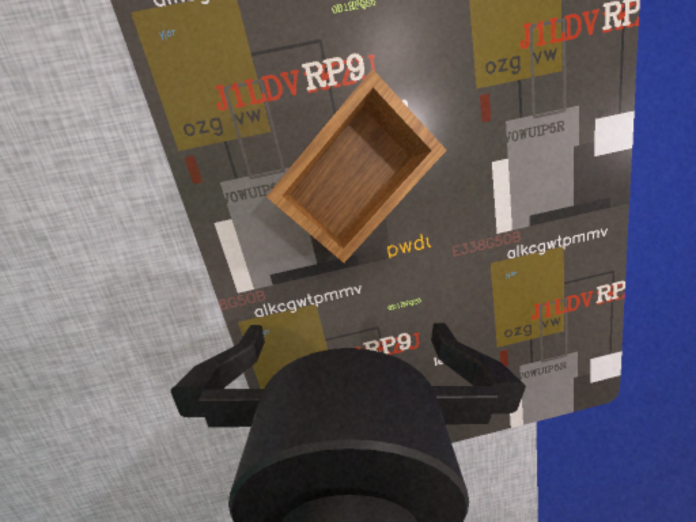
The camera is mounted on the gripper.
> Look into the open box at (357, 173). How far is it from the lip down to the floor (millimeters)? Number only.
42
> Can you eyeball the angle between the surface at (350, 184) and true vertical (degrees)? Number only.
90
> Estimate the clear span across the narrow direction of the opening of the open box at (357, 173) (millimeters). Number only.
51
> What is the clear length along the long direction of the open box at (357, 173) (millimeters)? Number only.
82
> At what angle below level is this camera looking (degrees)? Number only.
75
